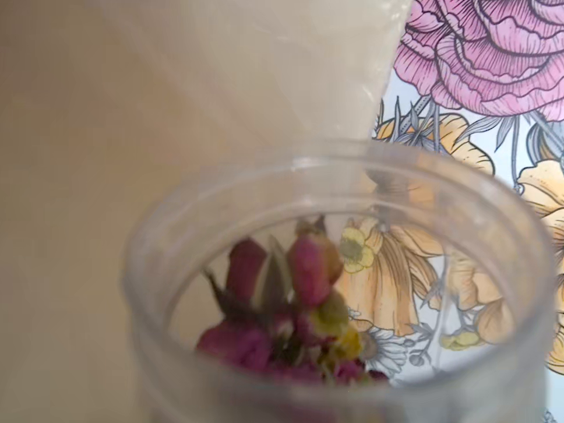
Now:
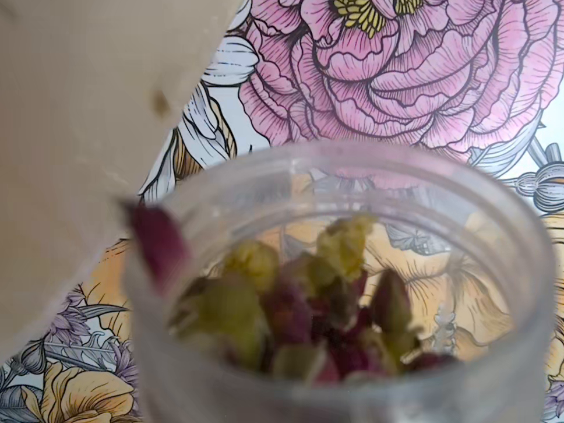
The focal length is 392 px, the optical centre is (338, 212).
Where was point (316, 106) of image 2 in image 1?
[466, 37]
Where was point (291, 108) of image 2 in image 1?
[438, 45]
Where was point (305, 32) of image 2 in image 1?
out of view
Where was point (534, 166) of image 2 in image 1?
out of view
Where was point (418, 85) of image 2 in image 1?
out of view
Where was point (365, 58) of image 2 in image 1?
out of view
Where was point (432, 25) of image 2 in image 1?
out of view
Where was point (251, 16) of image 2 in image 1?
out of view
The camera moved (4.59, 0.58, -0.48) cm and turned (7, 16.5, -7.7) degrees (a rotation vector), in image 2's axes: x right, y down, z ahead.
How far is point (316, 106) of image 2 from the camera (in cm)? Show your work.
Match in image 1: (466, 37)
Lens distortion: small, but non-square pixels can throw off triangulation
Depth ≈ 38.3 cm
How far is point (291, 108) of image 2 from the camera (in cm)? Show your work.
Match in image 1: (438, 45)
Lens distortion: small, but non-square pixels can throw off triangulation
Depth ≈ 38.6 cm
